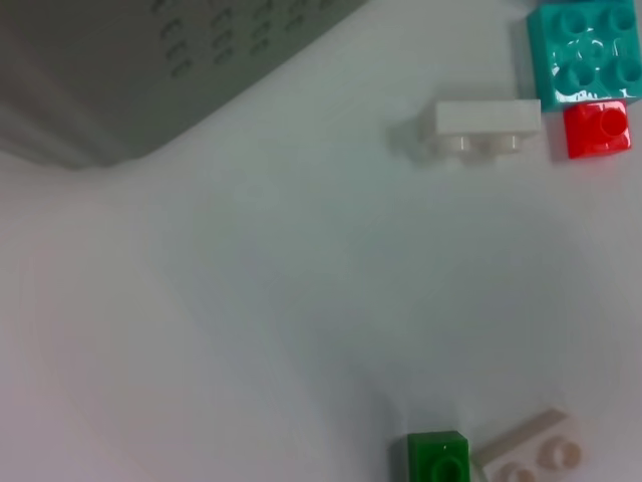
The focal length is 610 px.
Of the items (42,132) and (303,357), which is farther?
(303,357)

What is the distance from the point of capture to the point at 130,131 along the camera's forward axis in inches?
5.48

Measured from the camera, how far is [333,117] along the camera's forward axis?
18.7 cm

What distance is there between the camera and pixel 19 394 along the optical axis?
0.565ft

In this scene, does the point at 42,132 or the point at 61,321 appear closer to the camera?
the point at 42,132

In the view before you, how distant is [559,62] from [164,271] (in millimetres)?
134

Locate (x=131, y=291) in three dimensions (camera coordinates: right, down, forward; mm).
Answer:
(-53, 13, 177)

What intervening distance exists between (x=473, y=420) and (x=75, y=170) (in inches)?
5.43

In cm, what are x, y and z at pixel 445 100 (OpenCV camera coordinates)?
(4.1, -4.5, 19.1)

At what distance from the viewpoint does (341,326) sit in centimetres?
18.4

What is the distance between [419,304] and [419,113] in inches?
2.33

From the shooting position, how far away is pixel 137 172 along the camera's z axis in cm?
17.9

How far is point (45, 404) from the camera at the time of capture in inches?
6.80

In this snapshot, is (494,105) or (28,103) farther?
(494,105)

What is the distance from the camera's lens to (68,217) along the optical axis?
0.176 meters

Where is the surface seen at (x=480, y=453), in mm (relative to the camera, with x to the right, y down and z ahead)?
(50, 63, 187)

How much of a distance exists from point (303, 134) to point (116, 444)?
105 mm

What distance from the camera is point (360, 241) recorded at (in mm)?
186

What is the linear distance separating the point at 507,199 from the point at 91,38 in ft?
0.459

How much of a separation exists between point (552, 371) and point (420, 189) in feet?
0.229

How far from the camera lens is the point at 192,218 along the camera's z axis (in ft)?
0.592
